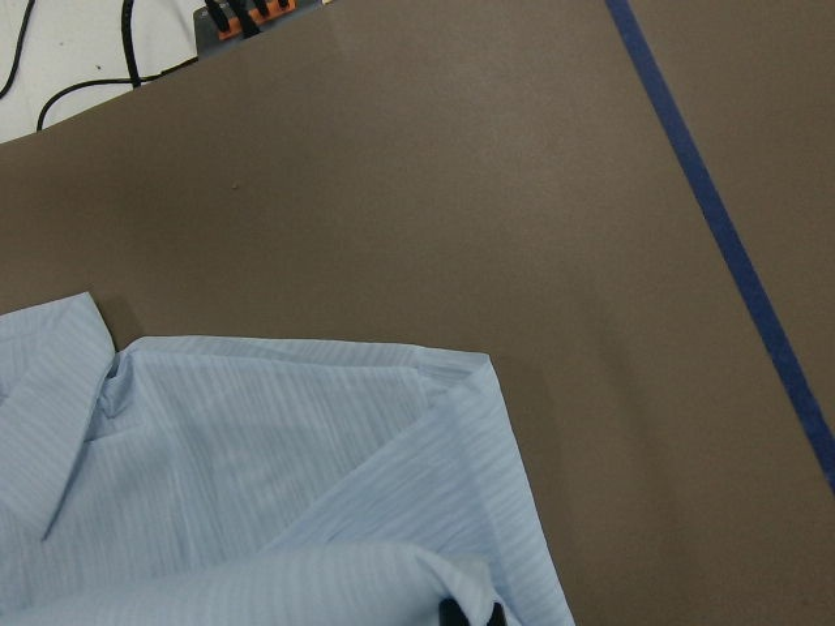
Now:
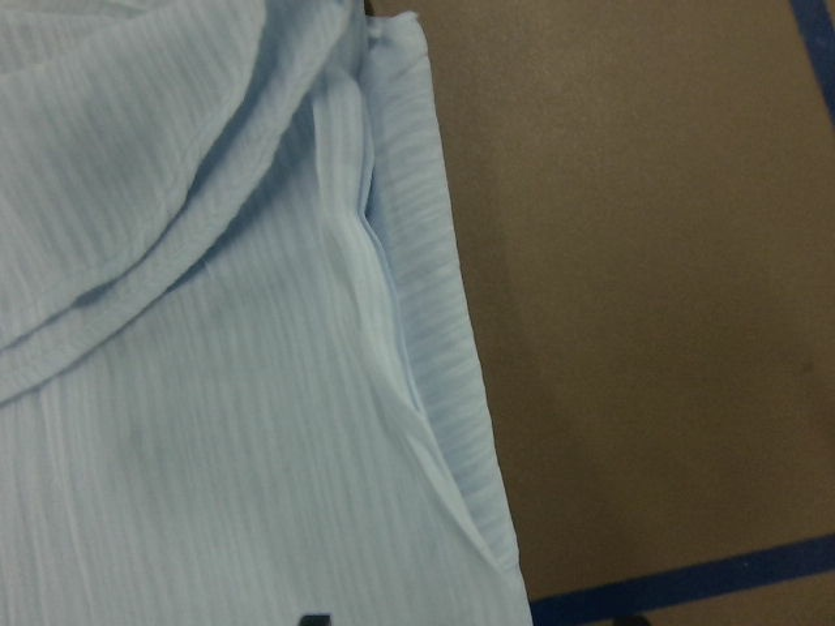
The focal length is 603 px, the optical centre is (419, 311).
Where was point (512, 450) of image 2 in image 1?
out of view
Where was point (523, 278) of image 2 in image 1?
[590, 543]
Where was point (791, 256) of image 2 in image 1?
[779, 518]
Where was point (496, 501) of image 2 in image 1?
out of view
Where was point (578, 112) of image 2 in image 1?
[615, 417]
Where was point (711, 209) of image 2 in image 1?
[718, 485]
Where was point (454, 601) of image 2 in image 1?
out of view
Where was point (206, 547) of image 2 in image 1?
out of view
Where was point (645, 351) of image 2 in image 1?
[684, 595]
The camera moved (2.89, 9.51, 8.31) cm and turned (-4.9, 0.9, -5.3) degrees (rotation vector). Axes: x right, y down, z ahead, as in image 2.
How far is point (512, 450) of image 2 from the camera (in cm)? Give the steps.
In image 1: out of view, so can't triangulate
Depth by eye ≈ 18.4 cm
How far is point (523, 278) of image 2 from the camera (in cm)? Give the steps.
In image 1: (590, 543)
Lens distortion: small
Corrected for the turn = (590, 543) rotated by (4.9, -0.9, 5.3) degrees = (556, 499)
Parallax in y = 499 - 278 = 221 px
Pixels from centre = 499 - 311 = 188 px
Depth = (focal length * move down - pixels from centre * move ahead) / parallax = (603 * 9.51 - 188 * 8.31) / 221 = (5734.53 - 1562.28) / 221 = 4172.25 / 221 = 18.9 cm
